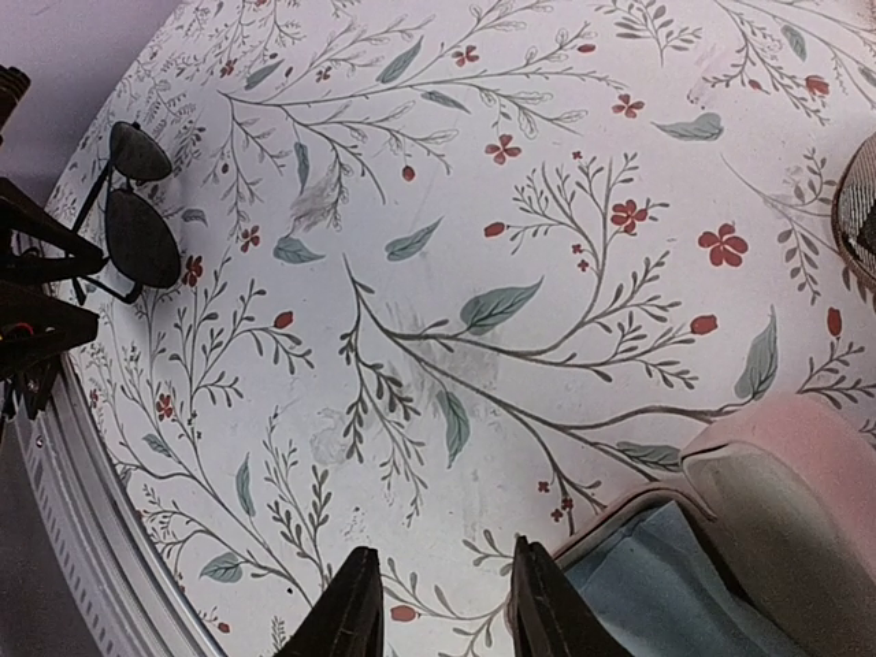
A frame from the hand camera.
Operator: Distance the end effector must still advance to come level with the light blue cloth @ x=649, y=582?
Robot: It's 1 cm.
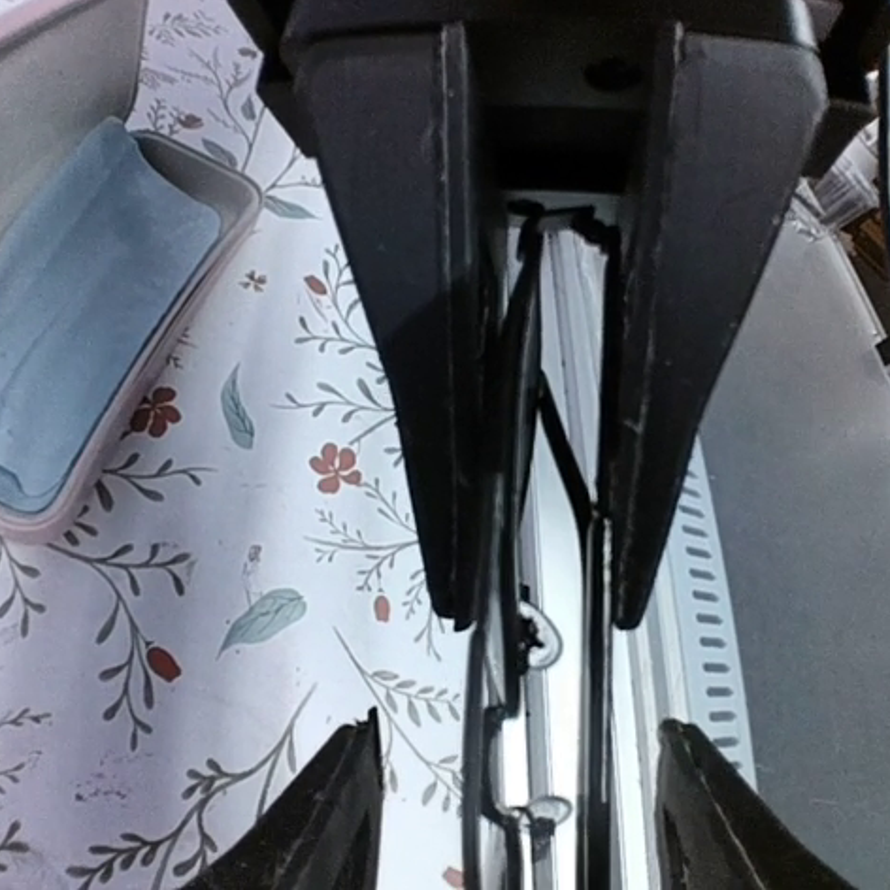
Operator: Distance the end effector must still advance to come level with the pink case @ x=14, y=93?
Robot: It's 10 cm.
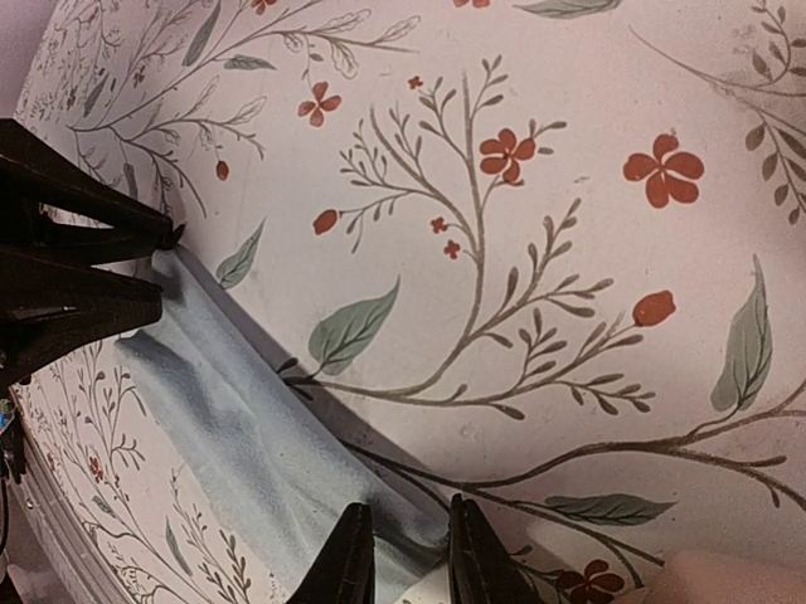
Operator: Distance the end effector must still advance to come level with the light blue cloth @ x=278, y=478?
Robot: It's 2 cm.
